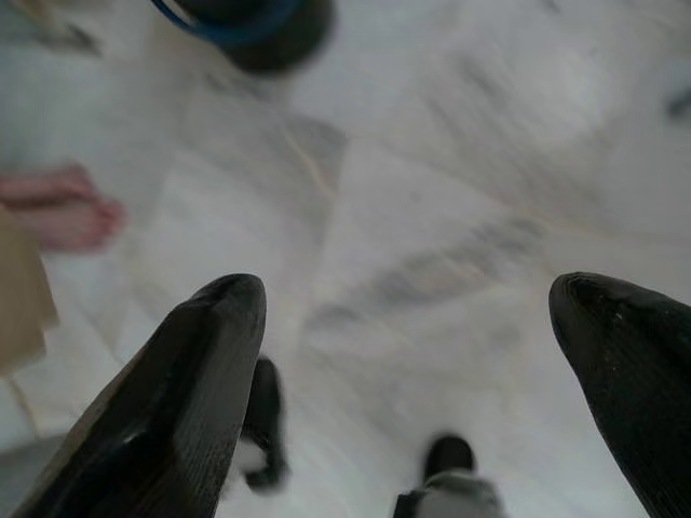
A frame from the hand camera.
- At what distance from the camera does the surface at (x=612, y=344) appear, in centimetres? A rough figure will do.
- About 8 centimetres
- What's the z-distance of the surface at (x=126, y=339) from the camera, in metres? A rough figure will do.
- About 0.75 metres
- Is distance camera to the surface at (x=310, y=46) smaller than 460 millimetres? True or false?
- False
